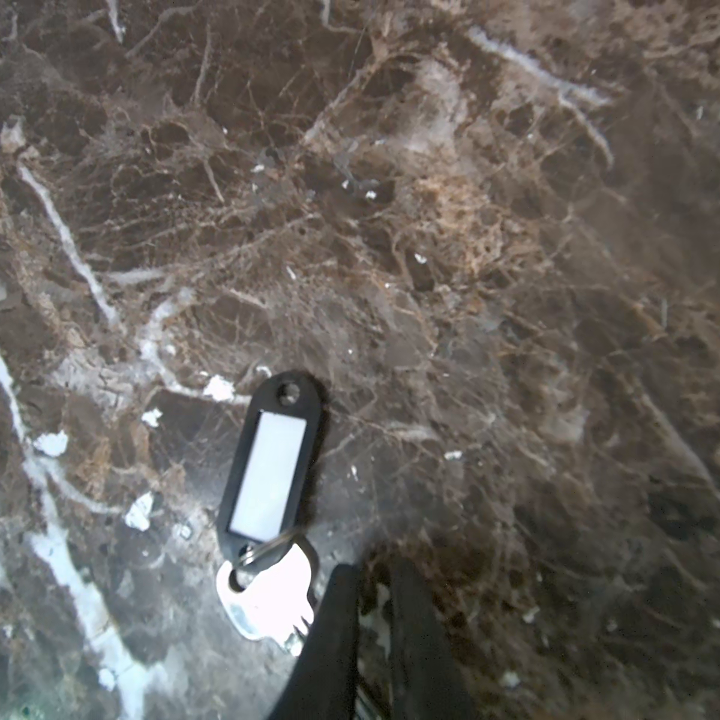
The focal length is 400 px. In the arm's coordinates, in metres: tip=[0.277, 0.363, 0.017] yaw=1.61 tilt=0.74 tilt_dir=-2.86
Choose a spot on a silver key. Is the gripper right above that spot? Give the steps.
Silver key: at (273, 599)
Where the gripper would land: (374, 579)
Error right in the image ~ -0.027 m
Error up in the image ~ -0.005 m
Image right, in the arm's axes = (cos(yaw), sin(yaw)) = (cos(1.61), sin(1.61)) = (-0.039, 0.999)
Image up, in the arm's axes = (-sin(yaw), cos(yaw)) = (-0.999, -0.039)
Move = error right * image right + error up * image up = -0.027 * (-0.039, 0.999) + (-0.005) * (-0.999, -0.039) = (0.006, -0.027) m
Target = tip + move = (0.277, 0.363) + (0.006, -0.027) = (0.283, 0.336) m
Distance to move = sqrt(0.006**2 + (-0.027)**2) = 0.028 m
Lined up (within 0.02 m)? 0.028 >= 0.02, so no
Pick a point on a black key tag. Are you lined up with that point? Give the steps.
Black key tag: at (273, 467)
Where the gripper would land: (374, 579)
Error right in the image ~ -0.028 m
Error up in the image ~ 0.025 m
Image right, in the arm's axes = (cos(yaw), sin(yaw)) = (cos(1.61), sin(1.61)) = (-0.039, 0.999)
Image up, in the arm's axes = (-sin(yaw), cos(yaw)) = (-0.999, -0.039)
Move = error right * image right + error up * image up = -0.028 * (-0.039, 0.999) + 0.025 * (-0.999, -0.039) = (-0.024, -0.029) m
Target = tip + move = (0.277, 0.363) + (-0.024, -0.029) = (0.253, 0.334) m
Distance to move = sqrt((-0.024)**2 + (-0.029)**2) = 0.038 m
Lined up (within 0.02 m)? 0.038 >= 0.02, so no
